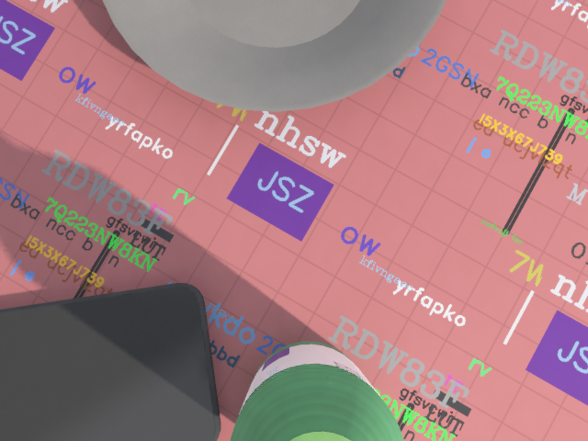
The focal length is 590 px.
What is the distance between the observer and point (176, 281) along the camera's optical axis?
0.907ft

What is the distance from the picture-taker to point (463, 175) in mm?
282

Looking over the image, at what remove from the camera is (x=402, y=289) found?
0.277m

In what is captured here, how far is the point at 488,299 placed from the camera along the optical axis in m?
0.276

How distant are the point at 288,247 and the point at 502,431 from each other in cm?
12.7

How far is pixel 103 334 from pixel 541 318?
20.1 centimetres

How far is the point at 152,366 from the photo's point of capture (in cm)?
26.4

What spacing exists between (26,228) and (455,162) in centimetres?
20.7

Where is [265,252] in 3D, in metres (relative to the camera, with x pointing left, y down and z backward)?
(0.014, 0.015, -0.278)

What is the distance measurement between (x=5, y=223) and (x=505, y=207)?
0.781 feet

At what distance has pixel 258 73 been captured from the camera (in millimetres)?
275

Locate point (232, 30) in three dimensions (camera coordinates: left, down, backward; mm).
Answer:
(30, -92, -286)

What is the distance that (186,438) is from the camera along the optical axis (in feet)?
0.856

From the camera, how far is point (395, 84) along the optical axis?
0.287 metres
